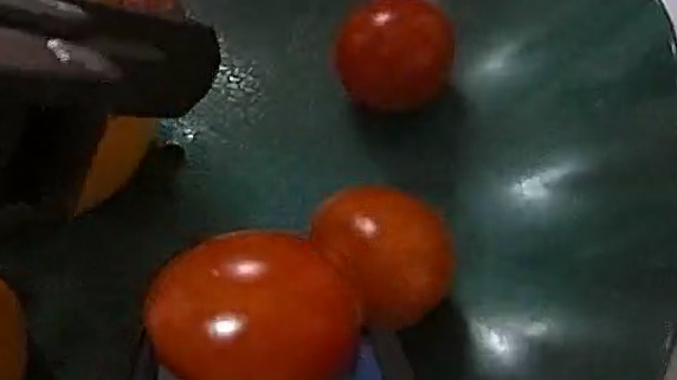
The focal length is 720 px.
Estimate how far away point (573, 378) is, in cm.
12.0
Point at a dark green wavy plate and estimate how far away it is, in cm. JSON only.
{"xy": [593, 100], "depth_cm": 14.7}
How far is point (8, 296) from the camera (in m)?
0.149
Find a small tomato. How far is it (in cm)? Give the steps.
Location: (388, 250)
Opposite edges: (347, 187), (432, 309)
Span in the image = √((432 - 347)² + (309 - 187)²) = 149 px
Actual span ≈ 2.9 cm
Distance = focal length × actual span / span in the image = 720 × 2.9 / 149 = 14.0 cm
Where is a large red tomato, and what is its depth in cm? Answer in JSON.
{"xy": [251, 314], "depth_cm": 10.8}
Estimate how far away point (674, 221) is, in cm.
12.3
